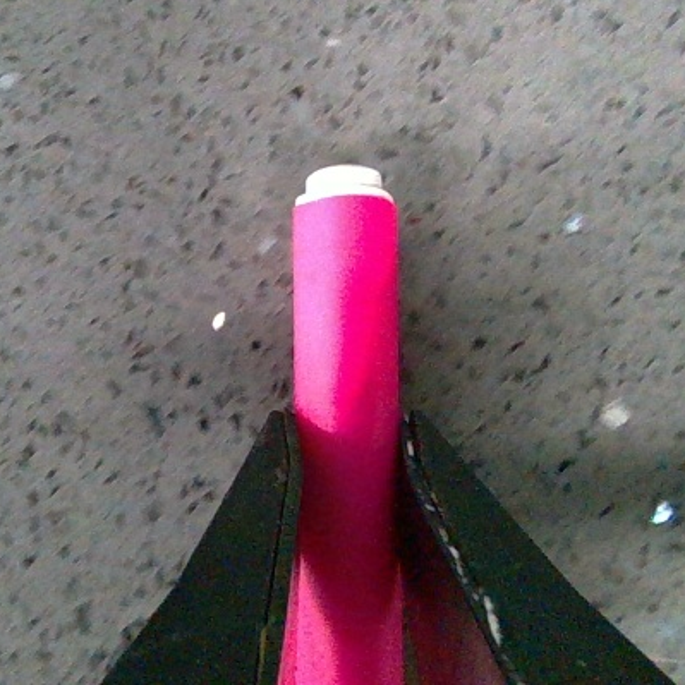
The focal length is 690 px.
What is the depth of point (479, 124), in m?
0.108
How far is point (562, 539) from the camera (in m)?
0.098
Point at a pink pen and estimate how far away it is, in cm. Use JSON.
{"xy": [344, 629], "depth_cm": 8.6}
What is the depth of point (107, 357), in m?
0.112
